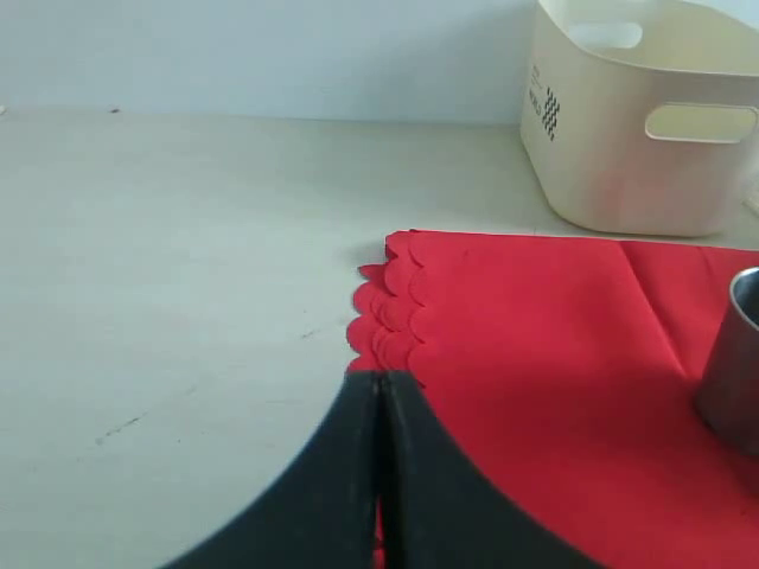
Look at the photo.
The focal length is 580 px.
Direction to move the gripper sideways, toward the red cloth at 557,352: right.
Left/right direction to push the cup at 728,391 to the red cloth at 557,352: left.
